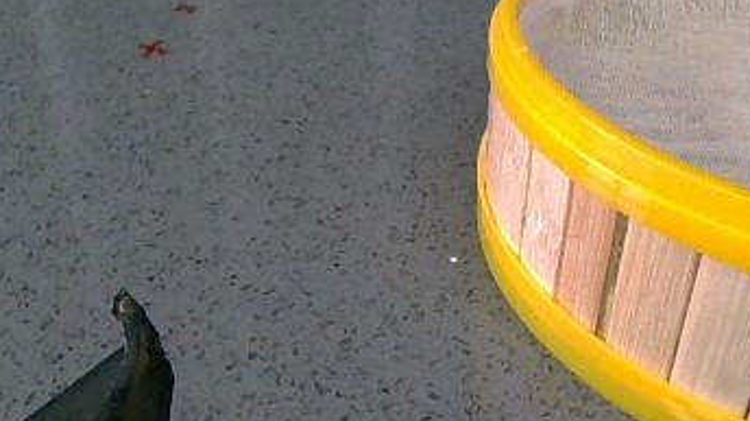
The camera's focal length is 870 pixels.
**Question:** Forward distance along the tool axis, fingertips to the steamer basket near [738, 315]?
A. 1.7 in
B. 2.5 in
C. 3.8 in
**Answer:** B. 2.5 in

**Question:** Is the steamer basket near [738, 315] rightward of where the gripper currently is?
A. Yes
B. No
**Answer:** A. Yes

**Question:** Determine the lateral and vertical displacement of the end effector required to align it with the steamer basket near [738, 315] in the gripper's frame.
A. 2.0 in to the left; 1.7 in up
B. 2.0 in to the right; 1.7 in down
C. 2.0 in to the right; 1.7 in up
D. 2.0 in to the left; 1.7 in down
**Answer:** B. 2.0 in to the right; 1.7 in down

